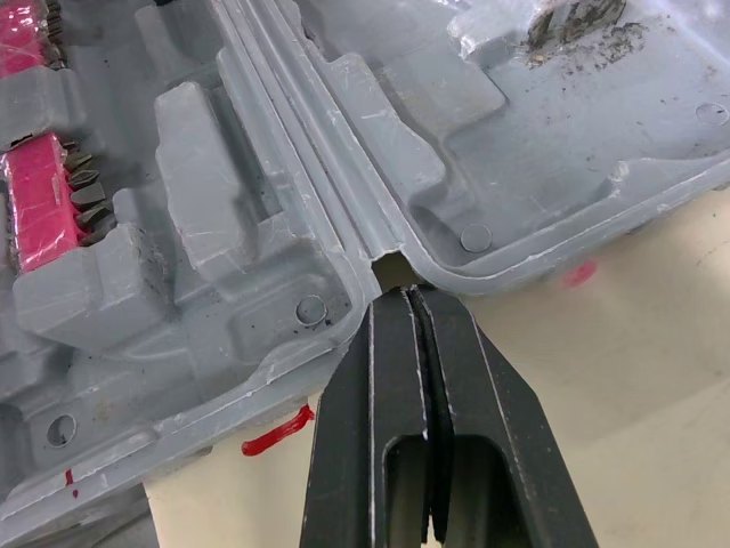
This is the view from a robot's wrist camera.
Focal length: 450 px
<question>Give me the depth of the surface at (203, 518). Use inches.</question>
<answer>4.2 in</answer>
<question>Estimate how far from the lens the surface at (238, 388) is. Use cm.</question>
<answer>9.7 cm</answer>
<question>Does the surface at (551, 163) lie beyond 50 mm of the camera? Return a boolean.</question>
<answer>true</answer>
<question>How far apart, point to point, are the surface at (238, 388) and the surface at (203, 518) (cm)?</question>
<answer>3.7 cm</answer>
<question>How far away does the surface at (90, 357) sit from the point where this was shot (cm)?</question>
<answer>12.4 cm</answer>
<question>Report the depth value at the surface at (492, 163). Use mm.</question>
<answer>122 mm</answer>
